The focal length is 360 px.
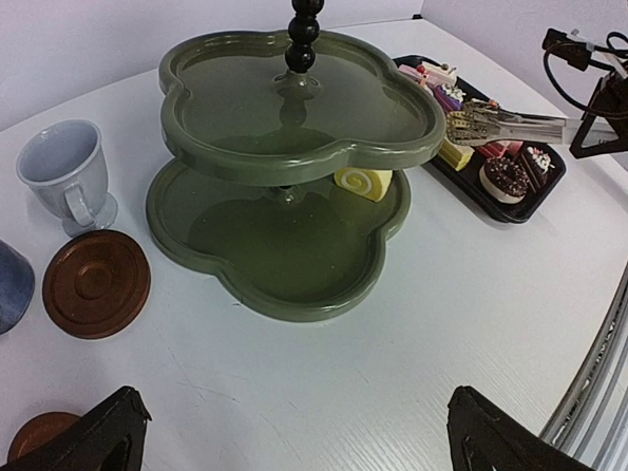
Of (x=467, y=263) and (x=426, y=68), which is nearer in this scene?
(x=467, y=263)

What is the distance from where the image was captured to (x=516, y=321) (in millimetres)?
328

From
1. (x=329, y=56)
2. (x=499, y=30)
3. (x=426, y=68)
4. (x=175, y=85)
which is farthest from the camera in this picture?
(x=499, y=30)

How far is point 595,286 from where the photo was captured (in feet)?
1.212

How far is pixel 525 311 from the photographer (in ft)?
1.103

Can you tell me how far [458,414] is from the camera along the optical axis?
0.293 feet

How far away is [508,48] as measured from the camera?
70.5cm

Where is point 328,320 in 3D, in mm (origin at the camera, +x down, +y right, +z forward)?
(74, 13, 305)

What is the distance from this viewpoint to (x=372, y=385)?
10.88 inches

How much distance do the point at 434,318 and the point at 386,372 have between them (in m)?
0.072

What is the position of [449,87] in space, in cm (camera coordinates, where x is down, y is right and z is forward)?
(-23.4, 21.7, 51.0)

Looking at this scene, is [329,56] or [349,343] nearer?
[349,343]

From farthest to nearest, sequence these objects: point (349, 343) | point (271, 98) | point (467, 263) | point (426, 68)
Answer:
point (426, 68)
point (467, 263)
point (349, 343)
point (271, 98)

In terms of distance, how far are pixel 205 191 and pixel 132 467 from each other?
12.31 inches

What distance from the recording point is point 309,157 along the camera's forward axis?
0.657ft

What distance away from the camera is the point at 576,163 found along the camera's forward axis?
52.6cm

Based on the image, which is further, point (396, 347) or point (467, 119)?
point (467, 119)

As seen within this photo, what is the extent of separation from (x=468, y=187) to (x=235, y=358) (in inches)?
12.66

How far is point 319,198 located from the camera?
0.382m

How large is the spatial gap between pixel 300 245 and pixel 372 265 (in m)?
0.071

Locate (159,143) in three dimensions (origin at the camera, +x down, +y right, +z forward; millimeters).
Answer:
(-114, -190, 406)

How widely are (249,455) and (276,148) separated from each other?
221 mm

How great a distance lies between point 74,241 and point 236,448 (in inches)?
9.56
